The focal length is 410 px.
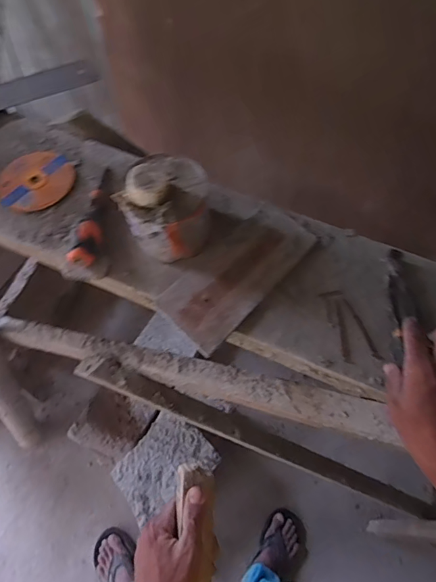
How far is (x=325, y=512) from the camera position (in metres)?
1.260

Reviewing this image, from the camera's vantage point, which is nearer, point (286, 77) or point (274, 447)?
point (274, 447)

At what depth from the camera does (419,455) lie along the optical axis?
35.9 centimetres

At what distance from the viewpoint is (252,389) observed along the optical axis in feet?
1.816

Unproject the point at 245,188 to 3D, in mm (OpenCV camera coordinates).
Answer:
(84, -310, 1212)

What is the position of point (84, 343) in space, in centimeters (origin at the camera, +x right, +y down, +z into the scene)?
(-24.8, 9.8, 77.8)

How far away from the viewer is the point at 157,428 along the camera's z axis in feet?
3.833

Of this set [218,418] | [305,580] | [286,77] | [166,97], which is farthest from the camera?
[305,580]

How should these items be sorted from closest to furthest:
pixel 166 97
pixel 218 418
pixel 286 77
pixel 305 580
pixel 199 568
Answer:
1. pixel 199 568
2. pixel 218 418
3. pixel 286 77
4. pixel 166 97
5. pixel 305 580

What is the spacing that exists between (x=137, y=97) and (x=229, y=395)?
858 millimetres

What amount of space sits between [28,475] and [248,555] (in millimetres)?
717

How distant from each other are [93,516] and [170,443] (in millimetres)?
374

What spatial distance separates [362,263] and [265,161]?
697mm

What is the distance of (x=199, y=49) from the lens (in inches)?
37.07

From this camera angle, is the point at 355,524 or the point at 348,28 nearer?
the point at 348,28

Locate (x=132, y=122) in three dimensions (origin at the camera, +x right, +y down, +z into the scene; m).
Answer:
(-0.239, -0.474, 1.136)

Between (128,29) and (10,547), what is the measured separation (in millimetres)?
1441

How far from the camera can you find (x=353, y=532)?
4.022ft

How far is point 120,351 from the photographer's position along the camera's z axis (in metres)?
0.713

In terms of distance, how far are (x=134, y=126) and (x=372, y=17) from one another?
2.185ft

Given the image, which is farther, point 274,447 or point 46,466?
point 46,466

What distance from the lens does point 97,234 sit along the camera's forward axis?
0.512m

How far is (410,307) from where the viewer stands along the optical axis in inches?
18.39
